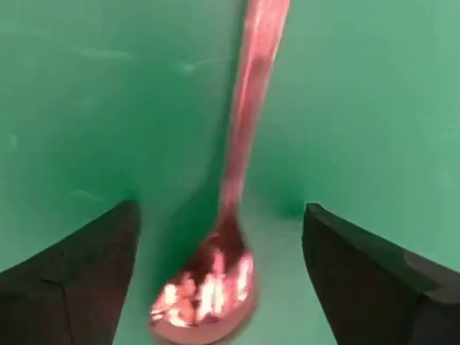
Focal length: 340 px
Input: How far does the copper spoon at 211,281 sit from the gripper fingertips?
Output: 0.9 inches.
